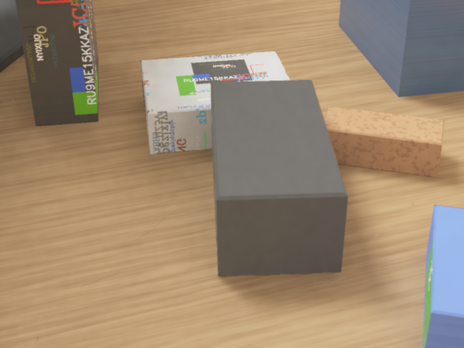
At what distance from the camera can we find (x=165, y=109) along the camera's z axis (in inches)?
16.59

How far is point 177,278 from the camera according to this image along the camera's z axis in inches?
13.49

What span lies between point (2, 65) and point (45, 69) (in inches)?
3.79

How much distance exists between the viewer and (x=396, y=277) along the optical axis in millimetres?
342

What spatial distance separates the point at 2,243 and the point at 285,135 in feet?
0.469

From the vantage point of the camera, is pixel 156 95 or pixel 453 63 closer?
pixel 156 95

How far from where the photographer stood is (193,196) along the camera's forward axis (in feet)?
1.303

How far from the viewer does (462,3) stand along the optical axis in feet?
1.525

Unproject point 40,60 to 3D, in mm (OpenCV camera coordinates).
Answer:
(-109, -65, 439)

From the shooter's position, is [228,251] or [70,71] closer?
[228,251]

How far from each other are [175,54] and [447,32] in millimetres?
189

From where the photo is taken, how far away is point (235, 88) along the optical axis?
40.6cm

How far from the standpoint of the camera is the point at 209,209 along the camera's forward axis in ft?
1.272

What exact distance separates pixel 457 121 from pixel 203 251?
0.195 meters

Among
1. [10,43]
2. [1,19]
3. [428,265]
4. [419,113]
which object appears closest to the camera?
[428,265]

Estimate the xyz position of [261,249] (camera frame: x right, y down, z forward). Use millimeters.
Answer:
(13, 33, 334)

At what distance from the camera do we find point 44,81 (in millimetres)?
446

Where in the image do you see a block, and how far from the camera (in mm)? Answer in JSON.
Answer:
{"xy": [275, 180], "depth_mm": 330}
